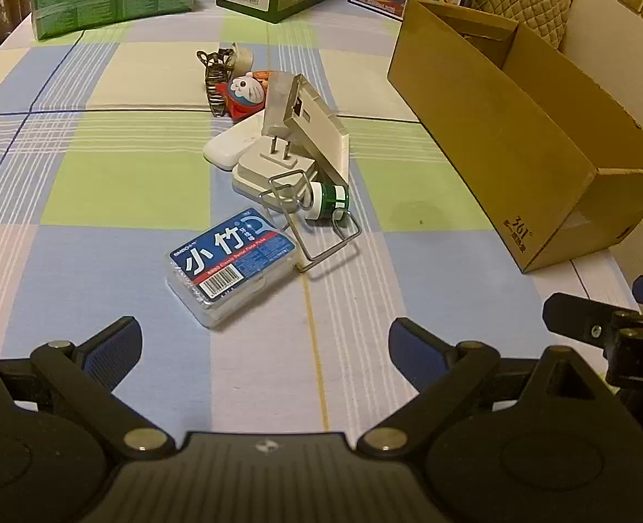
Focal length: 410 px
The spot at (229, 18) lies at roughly 0.57m from the camera.
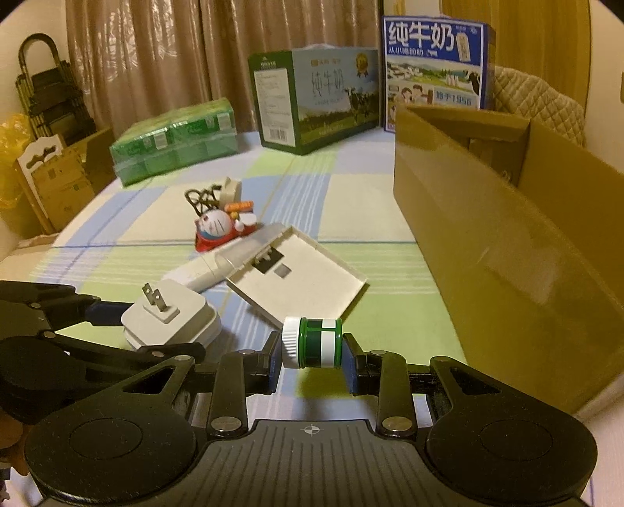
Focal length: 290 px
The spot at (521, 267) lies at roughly 0.12m from the camera.
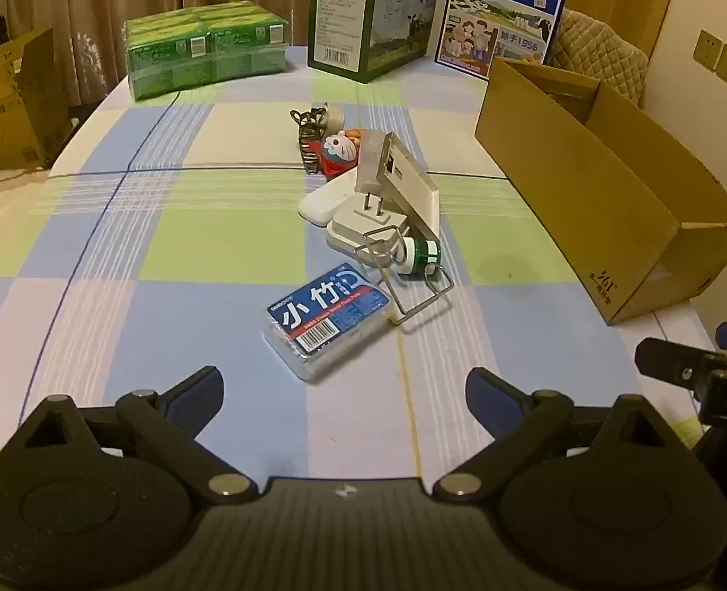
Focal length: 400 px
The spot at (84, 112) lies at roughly 1.24m from the camera.
